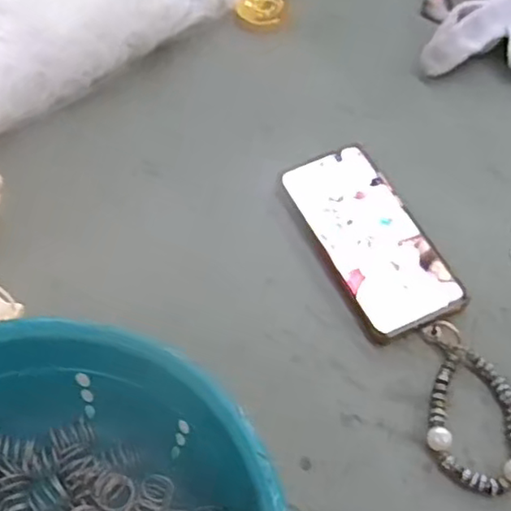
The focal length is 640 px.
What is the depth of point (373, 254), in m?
0.482
